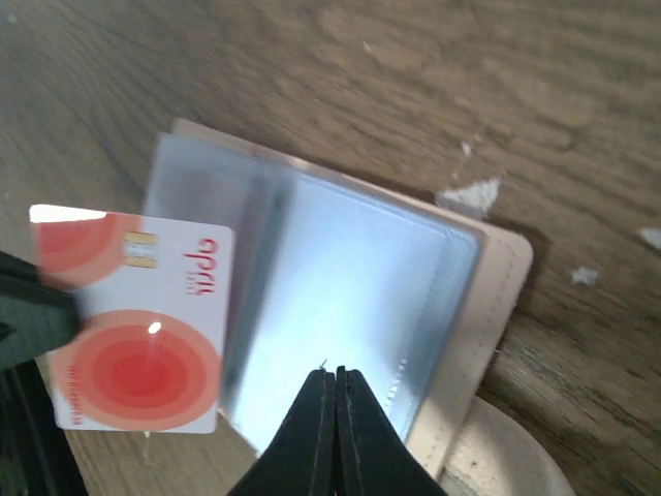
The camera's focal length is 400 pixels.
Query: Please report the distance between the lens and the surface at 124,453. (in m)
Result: 0.215 m
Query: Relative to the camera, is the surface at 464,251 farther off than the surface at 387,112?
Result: no
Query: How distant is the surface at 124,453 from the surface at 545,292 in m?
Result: 0.225 m
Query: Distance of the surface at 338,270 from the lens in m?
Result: 0.118 m
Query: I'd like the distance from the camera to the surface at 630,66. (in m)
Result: 0.083 m
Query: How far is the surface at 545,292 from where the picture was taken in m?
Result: 0.092 m
